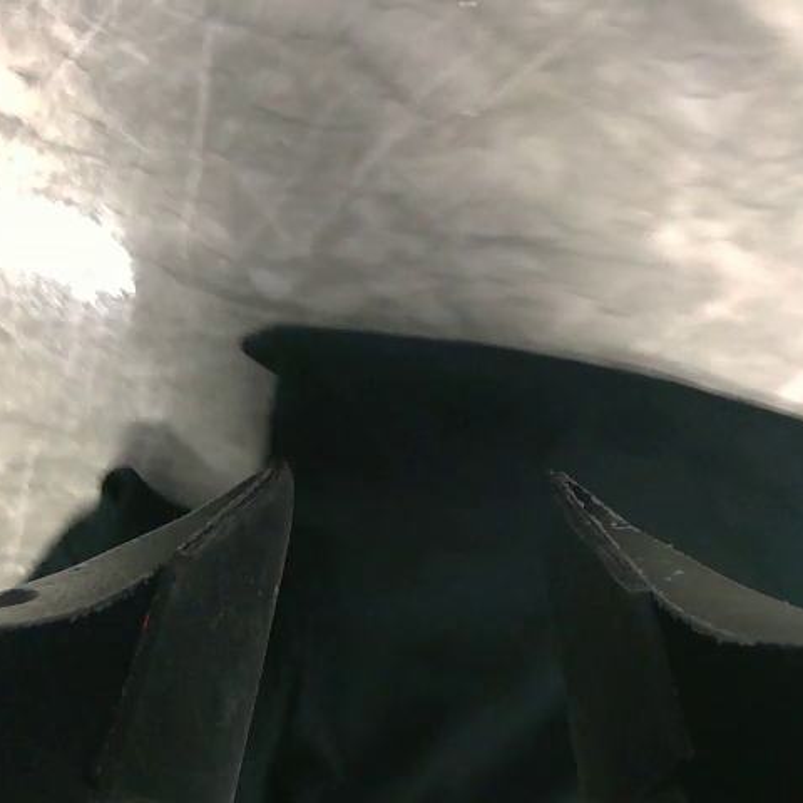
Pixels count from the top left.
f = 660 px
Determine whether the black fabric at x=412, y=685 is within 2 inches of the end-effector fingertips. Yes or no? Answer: no
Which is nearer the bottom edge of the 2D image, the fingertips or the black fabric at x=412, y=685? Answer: the black fabric at x=412, y=685
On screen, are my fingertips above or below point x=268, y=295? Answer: below
